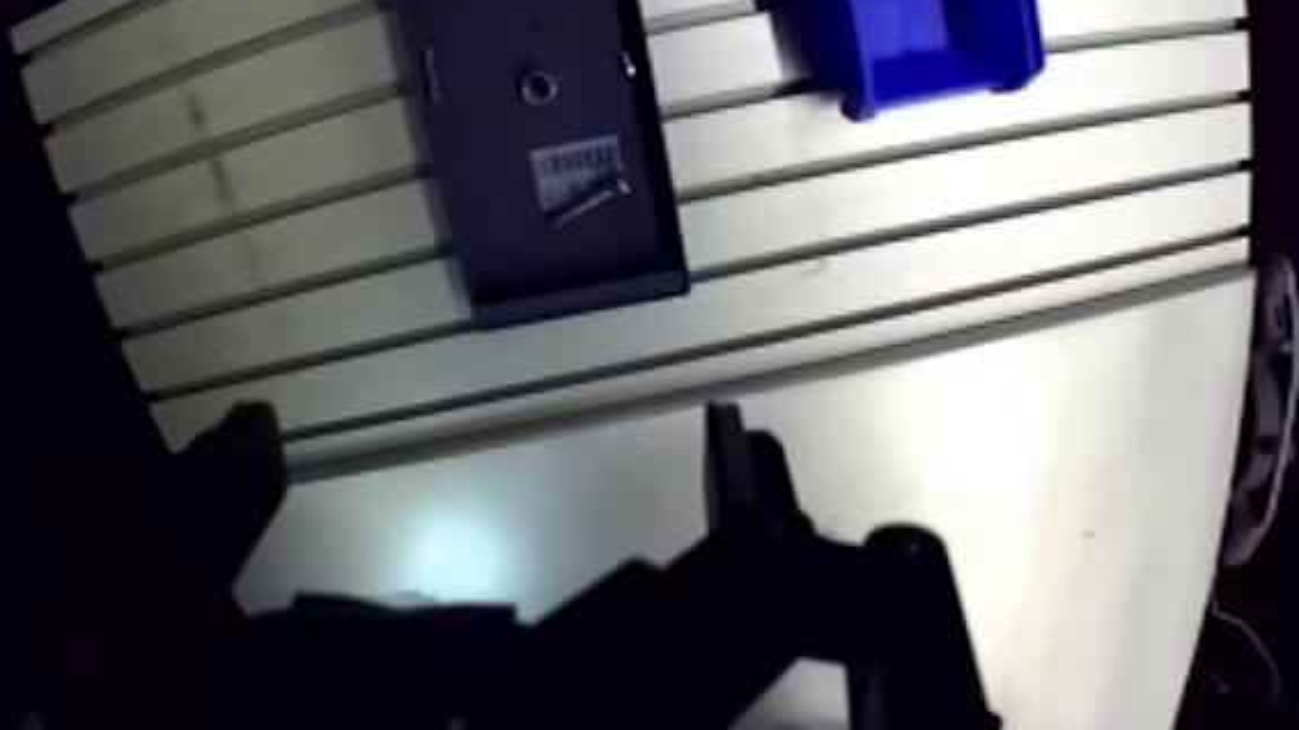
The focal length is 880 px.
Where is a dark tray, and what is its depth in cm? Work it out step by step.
Pixel: (522, 47)
Endpoints: (428, 150), (658, 107)
Apparent size = sqrt((658 - 428)**2 + (150 - 107)**2) = 234 px
Physical size ~ 12.7 cm
Depth = focal length * physical size / apparent size = 880 * 12.7 / 234 = 47.8 cm
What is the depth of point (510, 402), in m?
0.556
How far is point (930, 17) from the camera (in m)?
0.466
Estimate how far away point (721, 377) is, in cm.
55.2
